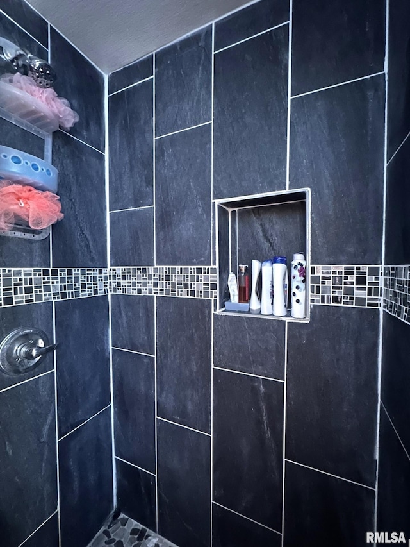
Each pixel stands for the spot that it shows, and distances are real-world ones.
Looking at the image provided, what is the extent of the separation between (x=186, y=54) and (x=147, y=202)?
0.58 m

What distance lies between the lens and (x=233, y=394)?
851 millimetres

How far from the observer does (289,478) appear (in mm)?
775

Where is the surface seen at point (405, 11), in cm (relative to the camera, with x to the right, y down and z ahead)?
(45, -59, 52)

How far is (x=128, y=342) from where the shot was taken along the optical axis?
1063 millimetres

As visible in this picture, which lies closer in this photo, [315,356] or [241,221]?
[315,356]

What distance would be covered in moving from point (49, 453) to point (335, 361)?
104 cm

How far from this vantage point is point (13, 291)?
29.0 inches

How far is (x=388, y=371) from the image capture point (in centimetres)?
61

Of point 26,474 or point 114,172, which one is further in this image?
point 114,172

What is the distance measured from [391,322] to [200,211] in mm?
684

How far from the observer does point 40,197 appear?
0.70 m

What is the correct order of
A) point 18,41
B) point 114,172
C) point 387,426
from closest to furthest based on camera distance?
point 387,426, point 18,41, point 114,172

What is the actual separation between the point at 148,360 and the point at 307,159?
97 cm

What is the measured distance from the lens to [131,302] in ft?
3.47

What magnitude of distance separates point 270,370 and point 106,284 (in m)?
0.81

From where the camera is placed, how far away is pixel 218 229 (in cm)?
87

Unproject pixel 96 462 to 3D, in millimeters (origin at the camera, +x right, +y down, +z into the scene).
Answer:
(-482, 839, 1023)

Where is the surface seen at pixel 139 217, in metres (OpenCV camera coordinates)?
(-0.29, -0.25, 1.01)

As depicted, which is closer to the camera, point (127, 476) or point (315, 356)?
point (315, 356)

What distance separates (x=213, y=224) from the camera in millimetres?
871

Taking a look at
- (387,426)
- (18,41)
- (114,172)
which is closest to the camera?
(387,426)

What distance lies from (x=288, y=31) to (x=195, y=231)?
697mm
